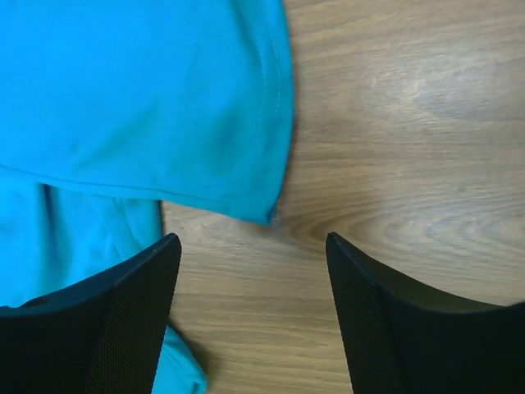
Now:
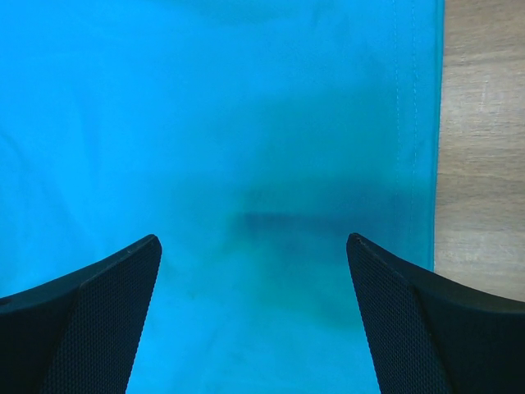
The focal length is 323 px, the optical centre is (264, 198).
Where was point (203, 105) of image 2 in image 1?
out of view
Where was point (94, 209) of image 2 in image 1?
[87, 47]
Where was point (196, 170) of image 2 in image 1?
out of view
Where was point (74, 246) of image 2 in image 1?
[59, 106]
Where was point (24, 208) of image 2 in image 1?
out of view
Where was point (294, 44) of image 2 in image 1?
out of view
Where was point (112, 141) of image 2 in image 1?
out of view
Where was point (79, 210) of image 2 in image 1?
[65, 53]
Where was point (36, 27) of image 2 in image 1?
out of view
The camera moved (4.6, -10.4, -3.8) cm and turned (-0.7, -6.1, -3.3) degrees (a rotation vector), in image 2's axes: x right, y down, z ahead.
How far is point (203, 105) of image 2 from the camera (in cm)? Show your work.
Same point in image 1: out of view, so can't triangulate
Estimated depth ≈ 18.9 cm
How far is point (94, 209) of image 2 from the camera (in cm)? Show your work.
Same point in image 1: (87, 47)
Lens distortion: small
Without the rotation = (87, 47) rotated by (0.7, 6.1, 3.3) degrees = (137, 41)
Parallax in y = 41 − 209 = -168 px
Pixels from centre = 41 − 198 = -157 px
Depth = (focal length × move down − pixels from centre × move ahead) ÷ parallax = (323 × (-10.4) − (-157) × (-3.8)) ÷ (-168) = (-3359.2 − 596.6) ÷ (-168) = -3955.8 ÷ (-168) = 23.5 cm
